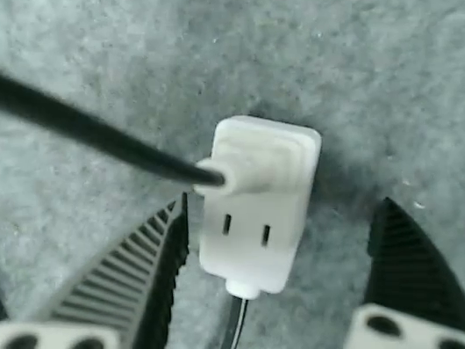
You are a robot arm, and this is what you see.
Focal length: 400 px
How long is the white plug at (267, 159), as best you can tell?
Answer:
5.1 cm.
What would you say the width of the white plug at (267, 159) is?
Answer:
2.8 cm.
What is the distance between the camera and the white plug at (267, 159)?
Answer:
10.5 cm.
